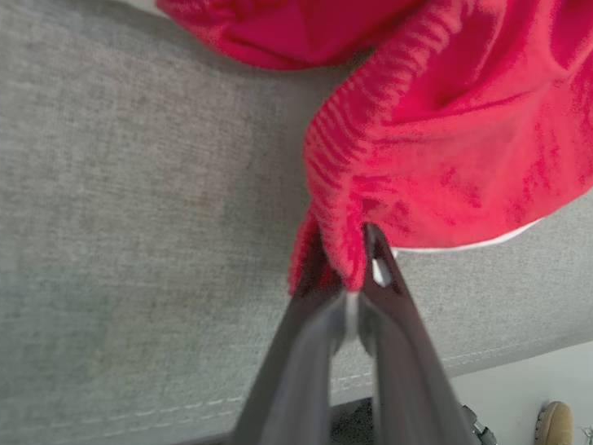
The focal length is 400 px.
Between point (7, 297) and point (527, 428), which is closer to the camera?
point (7, 297)

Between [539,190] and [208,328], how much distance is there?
0.451 ft

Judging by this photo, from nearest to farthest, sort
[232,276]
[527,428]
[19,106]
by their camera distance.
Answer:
1. [19,106]
2. [232,276]
3. [527,428]

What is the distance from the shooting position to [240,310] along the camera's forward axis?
115 millimetres

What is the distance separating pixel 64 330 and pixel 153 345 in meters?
0.020

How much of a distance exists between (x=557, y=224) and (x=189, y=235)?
0.716 ft

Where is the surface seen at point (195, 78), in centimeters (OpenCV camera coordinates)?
(-2.5, -3.6, 10.1)

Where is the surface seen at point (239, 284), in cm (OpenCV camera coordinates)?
(-1.6, 1.7, 11.4)

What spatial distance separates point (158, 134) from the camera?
98 mm

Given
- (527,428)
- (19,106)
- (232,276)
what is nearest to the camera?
(19,106)

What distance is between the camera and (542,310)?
0.748ft

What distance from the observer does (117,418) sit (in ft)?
0.329

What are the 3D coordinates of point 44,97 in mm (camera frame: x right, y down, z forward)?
(-52, -26, 85)

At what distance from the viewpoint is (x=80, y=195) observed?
3.57 inches

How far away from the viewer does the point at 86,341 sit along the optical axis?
95mm

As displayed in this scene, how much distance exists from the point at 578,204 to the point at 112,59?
0.270 meters

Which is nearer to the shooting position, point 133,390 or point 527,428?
point 133,390

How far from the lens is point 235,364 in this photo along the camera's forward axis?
0.381 feet

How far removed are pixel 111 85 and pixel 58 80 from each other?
1.0cm

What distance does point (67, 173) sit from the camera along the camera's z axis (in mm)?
89

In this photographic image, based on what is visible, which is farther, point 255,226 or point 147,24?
point 255,226

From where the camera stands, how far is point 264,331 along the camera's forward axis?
0.393 feet

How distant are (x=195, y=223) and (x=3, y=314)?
43mm
